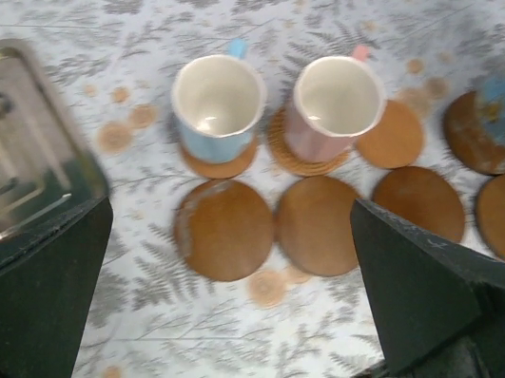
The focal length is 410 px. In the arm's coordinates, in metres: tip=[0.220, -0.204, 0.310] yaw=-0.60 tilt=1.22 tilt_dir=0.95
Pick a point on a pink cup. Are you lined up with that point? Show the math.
Pink cup: at (336, 106)
Where the gripper would land if lowered vertically: (213, 270)
Error right in the image ≈ 0.118 m
Error up in the image ≈ 0.156 m
Image right, in the arm's axes = (cos(yaw), sin(yaw)) = (cos(-0.60), sin(-0.60)) = (0.825, -0.565)
Image up, in the arm's axes = (-sin(yaw), cos(yaw)) = (0.565, 0.825)
Move = error right × image right + error up × image up = 0.118 × (0.825, -0.565) + 0.156 × (0.565, 0.825) = (0.185, 0.062) m
Target = tip + move = (0.220, -0.204) + (0.185, 0.062) = (0.405, -0.142) m
Distance to move = √(0.185² + 0.062²) = 0.195 m
Lined up (within 0.02 m)? 0.195 ≥ 0.02, so no
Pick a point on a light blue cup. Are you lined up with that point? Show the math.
Light blue cup: at (218, 85)
Where the gripper would land if lowered vertically: (213, 270)
Error right in the image ≈ -0.001 m
Error up in the image ≈ 0.166 m
Image right, in the arm's axes = (cos(yaw), sin(yaw)) = (cos(-0.60), sin(-0.60)) = (0.825, -0.565)
Image up, in the arm's axes = (-sin(yaw), cos(yaw)) = (0.565, 0.825)
Move = error right × image right + error up × image up = -0.001 × (0.825, -0.565) + 0.166 × (0.565, 0.825) = (0.093, 0.138) m
Target = tip + move = (0.220, -0.204) + (0.093, 0.138) = (0.313, -0.066) m
Distance to move = √(0.093² + 0.138²) = 0.166 m
Lined up (within 0.02 m)? 0.166 ≥ 0.02, so no
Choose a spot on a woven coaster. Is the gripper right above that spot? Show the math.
Woven coaster: at (302, 168)
Where the gripper would land if lowered vertically: (213, 270)
Error right in the image ≈ 0.100 m
Error up in the image ≈ 0.114 m
Image right, in the arm's axes = (cos(yaw), sin(yaw)) = (cos(-0.60), sin(-0.60)) = (0.825, -0.565)
Image up, in the arm's axes = (-sin(yaw), cos(yaw)) = (0.565, 0.825)
Move = error right × image right + error up × image up = 0.100 × (0.825, -0.565) + 0.114 × (0.565, 0.825) = (0.147, 0.038) m
Target = tip + move = (0.220, -0.204) + (0.147, 0.038) = (0.367, -0.166) m
Distance to move = √(0.147² + 0.038²) = 0.152 m
Lined up (within 0.02 m)? 0.152 ≥ 0.02, so no
